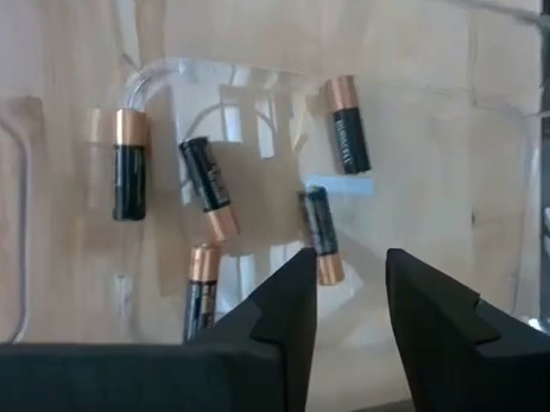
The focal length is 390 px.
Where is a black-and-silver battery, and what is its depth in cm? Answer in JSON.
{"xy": [341, 97], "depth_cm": 20.7}
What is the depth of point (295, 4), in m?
0.200
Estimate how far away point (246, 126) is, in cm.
19.9
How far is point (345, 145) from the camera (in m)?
0.209
